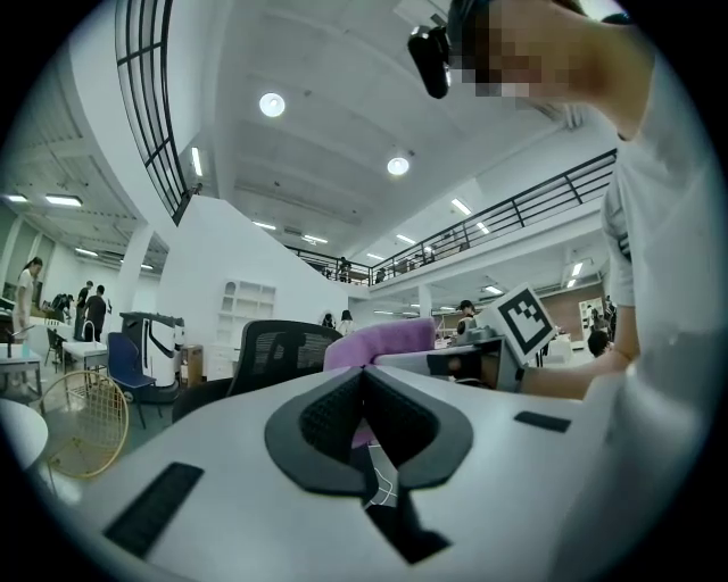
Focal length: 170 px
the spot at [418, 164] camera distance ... 13.2 ft.
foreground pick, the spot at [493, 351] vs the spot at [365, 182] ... The spot at [493, 351].
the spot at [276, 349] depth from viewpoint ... 1.1 ft.
